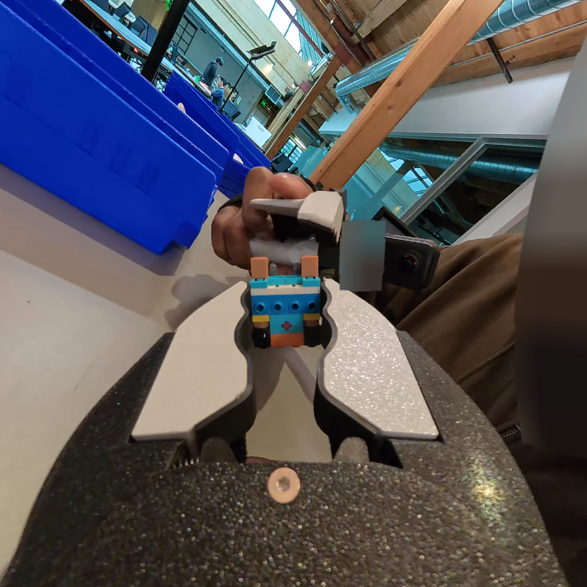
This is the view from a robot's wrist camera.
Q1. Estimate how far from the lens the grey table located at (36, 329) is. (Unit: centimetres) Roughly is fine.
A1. Depth: 14 cm.

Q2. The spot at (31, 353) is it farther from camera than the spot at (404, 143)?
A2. No

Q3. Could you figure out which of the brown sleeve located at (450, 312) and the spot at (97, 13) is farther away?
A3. The farther one is the spot at (97, 13).

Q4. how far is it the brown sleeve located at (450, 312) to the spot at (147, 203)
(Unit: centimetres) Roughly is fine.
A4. Around 37 cm.

